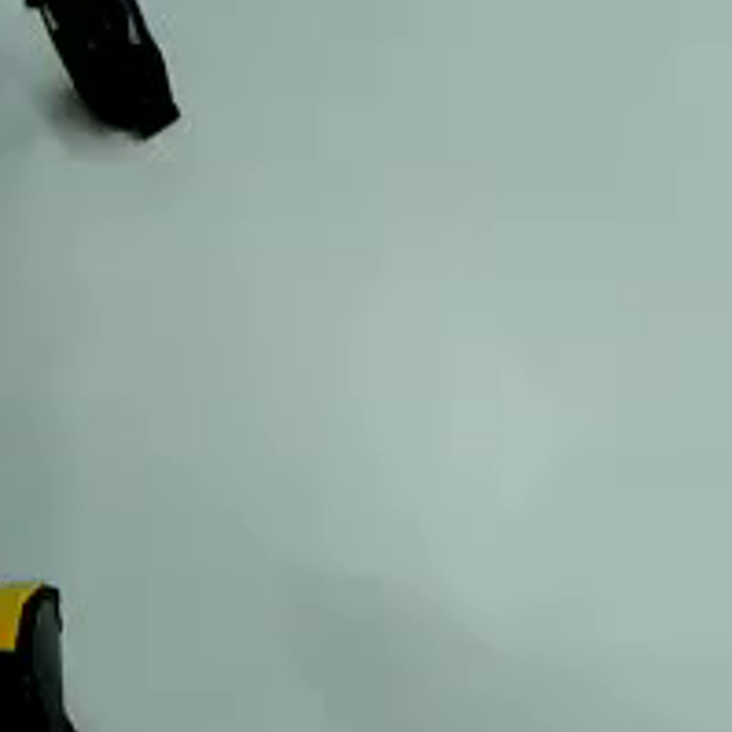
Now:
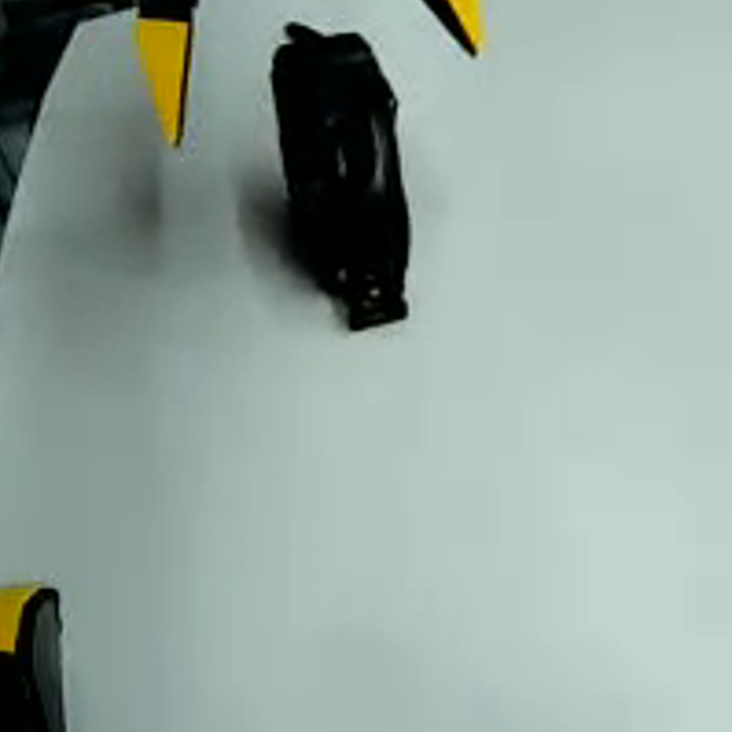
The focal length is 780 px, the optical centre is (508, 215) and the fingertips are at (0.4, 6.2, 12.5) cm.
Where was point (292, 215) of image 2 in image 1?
[77, 87]
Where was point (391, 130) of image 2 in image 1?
out of view
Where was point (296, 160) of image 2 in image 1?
[72, 37]
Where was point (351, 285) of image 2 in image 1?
[134, 116]
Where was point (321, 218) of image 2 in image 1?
[99, 75]
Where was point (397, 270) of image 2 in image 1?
[163, 88]
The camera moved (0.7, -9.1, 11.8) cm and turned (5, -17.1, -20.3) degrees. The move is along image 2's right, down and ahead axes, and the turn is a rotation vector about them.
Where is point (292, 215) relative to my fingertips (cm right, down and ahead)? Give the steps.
Match in image 1: (77, 87)
Lens distortion: too large to triangulate
Depth by eye ≈ 32.2 cm
Right of the camera ≈ -9.2 cm
Down from the camera ≈ 0.0 cm
Offset = (right, down, depth) - fingertips = (-9.2, 0.0, 32.2) - (0.4, 6.2, 12.5) = (-9.6, -6.2, 19.7) cm
Is that point where the fingertips would close? no
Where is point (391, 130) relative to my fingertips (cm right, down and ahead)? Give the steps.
Match in image 1: out of view, so can't triangulate
Depth by eye ≈ 28.8 cm
Right of the camera = (x - centre x) * depth / focal length = (391 - 508) * 28.8 / 780 = -4.3 cm
Down from the camera = (y - centre y) * depth / focal length = (130 - 215) * 28.8 / 780 = -3.1 cm
Offset = (right, down, depth) - fingertips = (-4.3, -3.1, 28.8) - (0.4, 6.2, 12.5) = (-4.7, -9.3, 16.3) cm
Is that point where the fingertips would close? no
